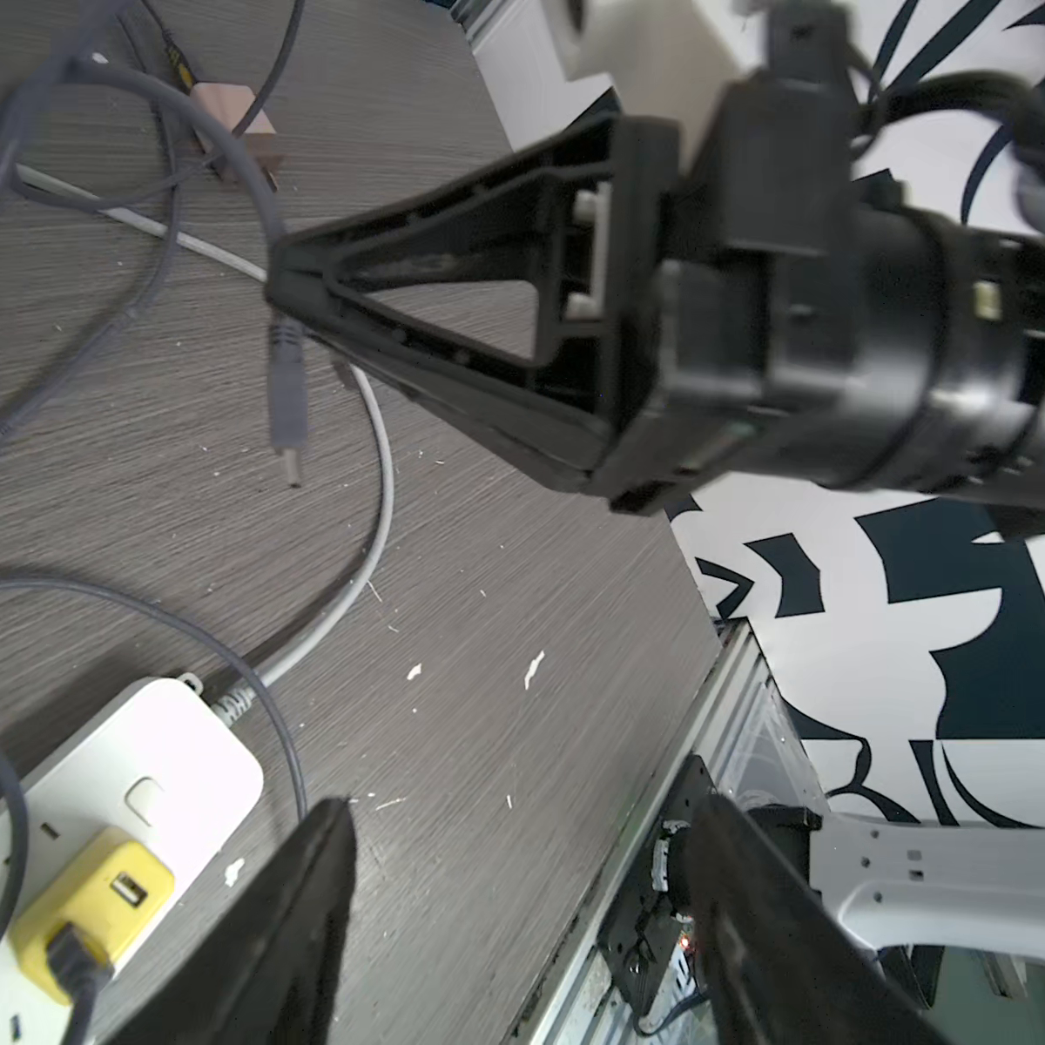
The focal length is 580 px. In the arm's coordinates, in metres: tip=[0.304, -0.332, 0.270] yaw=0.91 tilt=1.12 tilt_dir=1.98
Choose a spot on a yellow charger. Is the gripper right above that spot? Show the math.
Yellow charger: at (110, 890)
Where the gripper would land: (138, 813)
Offset right in the picture ~ -0.015 m
Offset up in the picture ~ -0.020 m
Picture right, in the arm's axes = (cos(yaw), sin(yaw)) = (cos(0.91), sin(0.91)) = (0.614, 0.790)
Picture up, in the arm's axes = (-sin(yaw), cos(yaw)) = (-0.790, 0.614)
Move = offset right * picture right + offset up * picture up = -0.015 * (0.614, 0.790) + (-0.020) * (-0.790, 0.614) = (0.007, -0.024) m
Goal = tip + move = (0.304, -0.332) + (0.007, -0.024) = (0.311, -0.356) m
Distance to move = sqrt(0.007**2 + (-0.024)**2) = 0.025 m
Lined up (within 0.02 m)? 0.025 >= 0.02, so no
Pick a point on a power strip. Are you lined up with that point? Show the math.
Power strip: at (157, 771)
Where the gripper would land: (138, 813)
Offset right in the picture ~ 0.004 m
Offset up in the picture ~ 0.014 m
Picture right, in the arm's axes = (cos(yaw), sin(yaw)) = (cos(0.91), sin(0.91)) = (0.614, 0.790)
Picture up, in the arm's axes = (-sin(yaw), cos(yaw)) = (-0.790, 0.614)
Move = offset right * picture right + offset up * picture up = 0.004 * (0.614, 0.790) + 0.014 * (-0.790, 0.614) = (-0.009, 0.012) m
Goal = tip + move = (0.304, -0.332) + (-0.009, 0.012) = (0.295, -0.320) m
Distance to move = sqrt((-0.009)**2 + 0.012**2) = 0.015 m
Lined up (within 0.02 m)? 0.015 < 0.02, so yes
